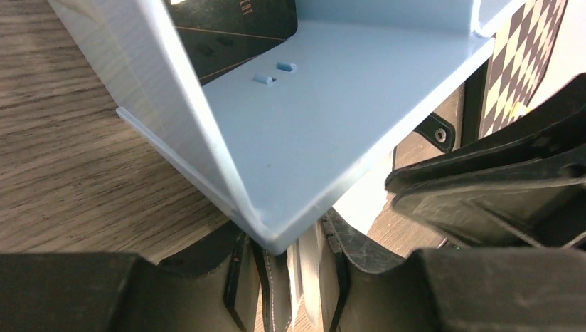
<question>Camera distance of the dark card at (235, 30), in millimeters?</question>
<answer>Its depth is about 88 mm.</answer>
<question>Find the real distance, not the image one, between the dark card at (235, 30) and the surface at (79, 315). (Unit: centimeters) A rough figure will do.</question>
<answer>It comes to 8 cm.</answer>
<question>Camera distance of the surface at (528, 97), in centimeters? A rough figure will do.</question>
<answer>The depth is 49 cm.</answer>
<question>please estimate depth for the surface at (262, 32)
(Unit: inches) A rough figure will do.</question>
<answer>Its depth is about 4 in.</answer>
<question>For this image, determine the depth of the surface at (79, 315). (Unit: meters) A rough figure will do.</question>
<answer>Estimated at 0.03 m.</answer>
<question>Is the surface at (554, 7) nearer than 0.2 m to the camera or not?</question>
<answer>No</answer>
